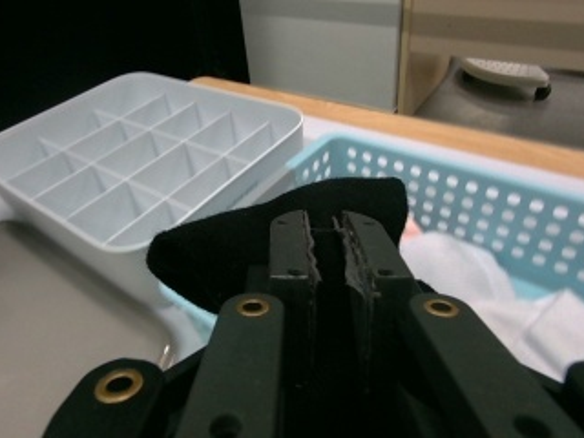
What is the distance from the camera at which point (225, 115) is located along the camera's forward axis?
46.9 cm

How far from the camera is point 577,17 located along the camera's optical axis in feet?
3.72

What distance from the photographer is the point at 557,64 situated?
122.5 cm

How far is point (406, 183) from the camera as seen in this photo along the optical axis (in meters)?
0.34

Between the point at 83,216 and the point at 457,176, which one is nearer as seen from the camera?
the point at 457,176

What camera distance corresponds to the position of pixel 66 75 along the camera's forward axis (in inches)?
48.83

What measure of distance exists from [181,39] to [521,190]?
1.55 metres

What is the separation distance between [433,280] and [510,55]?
1.30 meters

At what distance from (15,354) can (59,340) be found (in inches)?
1.37

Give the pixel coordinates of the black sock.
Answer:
(267,241)

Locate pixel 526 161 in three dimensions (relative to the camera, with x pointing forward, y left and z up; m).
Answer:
(0.458, -0.271, 0.066)

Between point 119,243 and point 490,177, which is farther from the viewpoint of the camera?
point 119,243

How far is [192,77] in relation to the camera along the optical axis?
5.385ft

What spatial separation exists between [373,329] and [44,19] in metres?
1.44

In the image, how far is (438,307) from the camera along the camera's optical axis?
0.07 meters

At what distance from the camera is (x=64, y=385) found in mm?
289

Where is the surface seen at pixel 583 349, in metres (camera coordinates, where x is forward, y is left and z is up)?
(0.236, -0.174, -0.078)

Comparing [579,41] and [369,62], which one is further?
[369,62]
